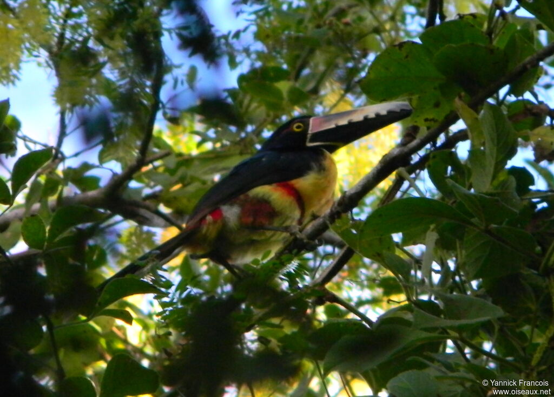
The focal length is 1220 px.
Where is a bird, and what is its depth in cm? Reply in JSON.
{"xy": [271, 190], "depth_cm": 127.8}
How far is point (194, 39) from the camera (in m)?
0.835
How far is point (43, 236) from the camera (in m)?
0.820
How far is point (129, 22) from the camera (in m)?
0.859
